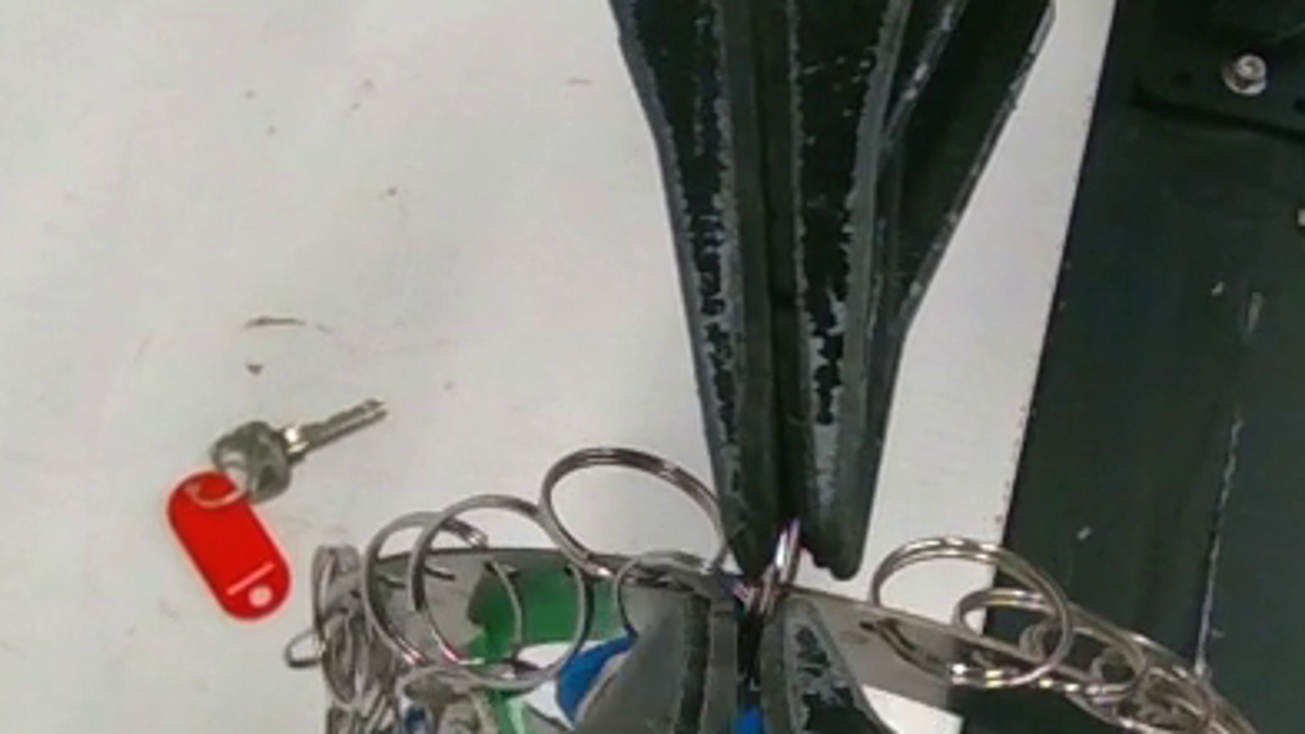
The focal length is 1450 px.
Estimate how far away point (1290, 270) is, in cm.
46.2
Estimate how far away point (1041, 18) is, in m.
0.165
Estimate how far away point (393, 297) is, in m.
0.451
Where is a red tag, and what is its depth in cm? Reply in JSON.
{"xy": [214, 519], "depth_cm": 42.0}
